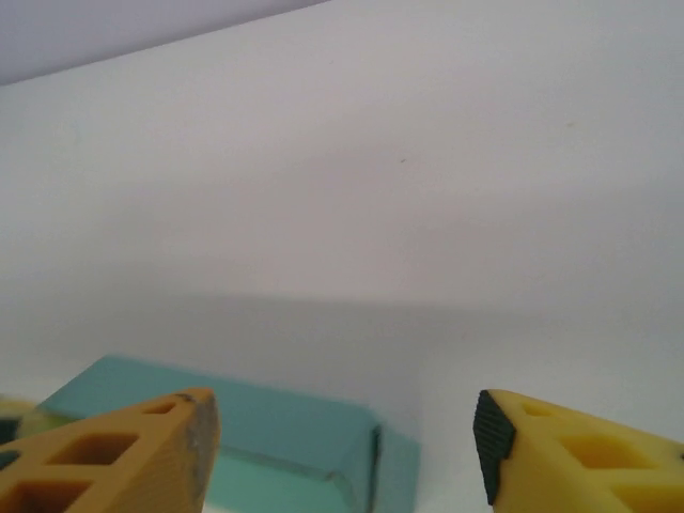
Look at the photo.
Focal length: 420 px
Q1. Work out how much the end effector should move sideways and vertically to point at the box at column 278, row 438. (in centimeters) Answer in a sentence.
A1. For the TCP to aim directly at the box at column 278, row 438, the required in-plane correction is 2.6 cm left and 6.0 cm down.

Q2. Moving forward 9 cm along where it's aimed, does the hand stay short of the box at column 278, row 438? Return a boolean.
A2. false

